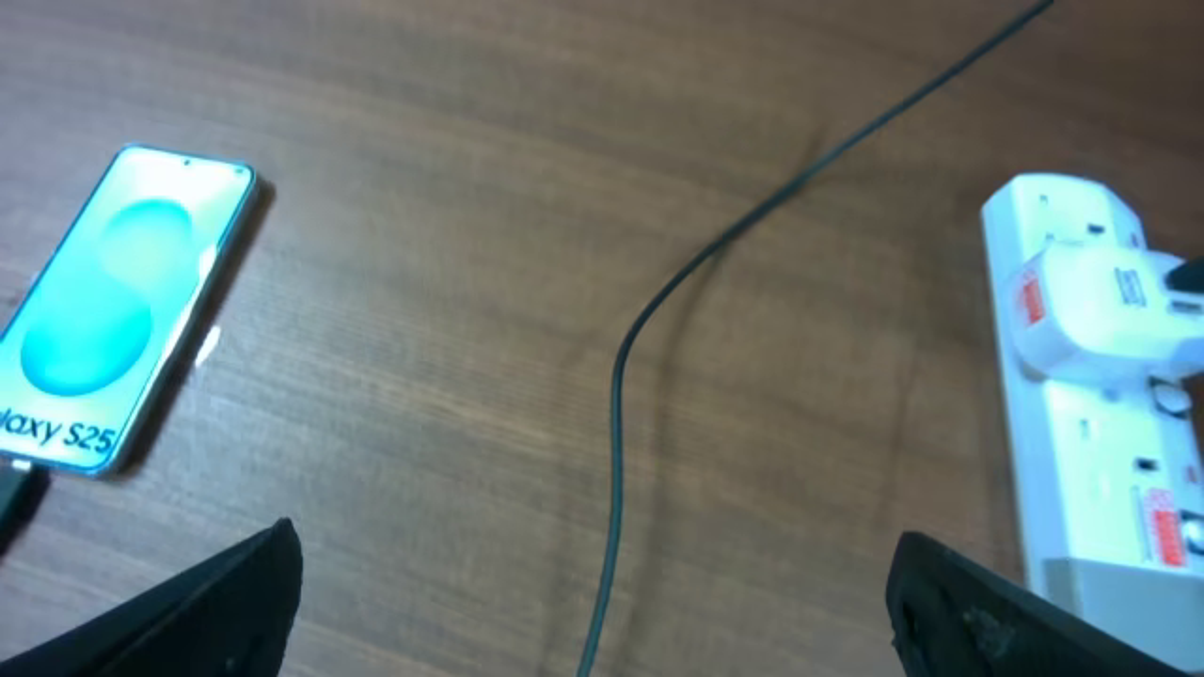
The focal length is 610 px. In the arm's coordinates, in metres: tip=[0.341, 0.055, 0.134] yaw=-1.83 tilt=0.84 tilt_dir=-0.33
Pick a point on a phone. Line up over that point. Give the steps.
Phone: pixel (102, 326)
Spot straight below the gripper: (565, 584)
Gap right in the image ≈ -0.190 m
Gap up in the image ≈ 0.095 m
Image right, in the arm's axes = (cos(yaw), sin(yaw)) = (cos(-1.83), sin(-1.83)) = (-0.256, -0.967)
Image up, in the arm's axes = (-sin(yaw), cos(yaw)) = (0.967, -0.256)
Move = gap right × image right + gap up × image up = -0.190 × (-0.256, -0.967) + 0.095 × (0.967, -0.256) = (0.141, 0.159) m
New position = tip + move = (0.341, 0.055) + (0.141, 0.159) = (0.482, 0.214) m
Distance to move = √(0.141² + 0.159²) = 0.213 m
Lined up before moving (within 0.02 m)? 0.213 ≥ 0.02, so no
